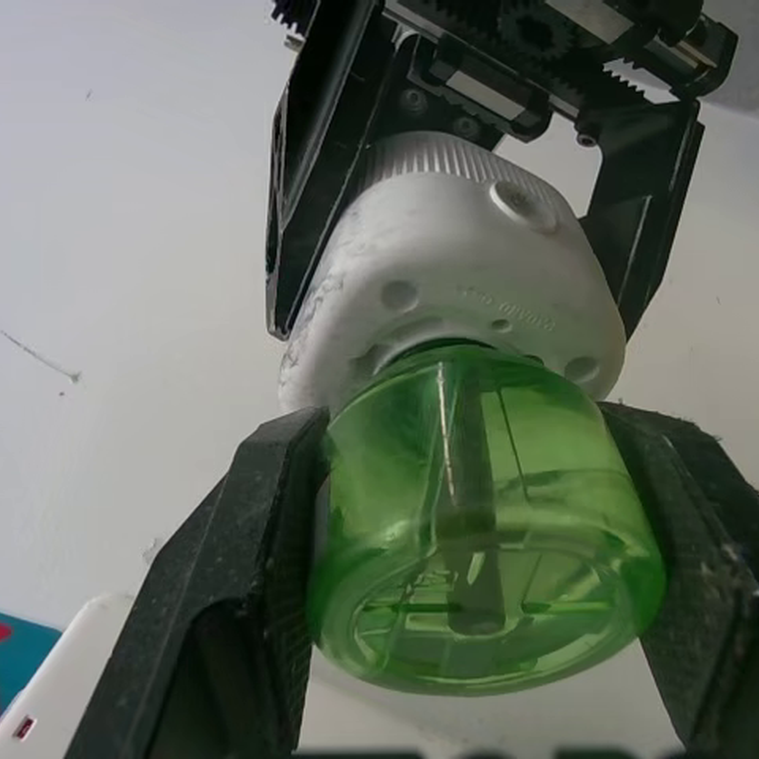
width of the green liquid bottle (inches) = 1.5
the green liquid bottle depth estimate (inches) = 2.5
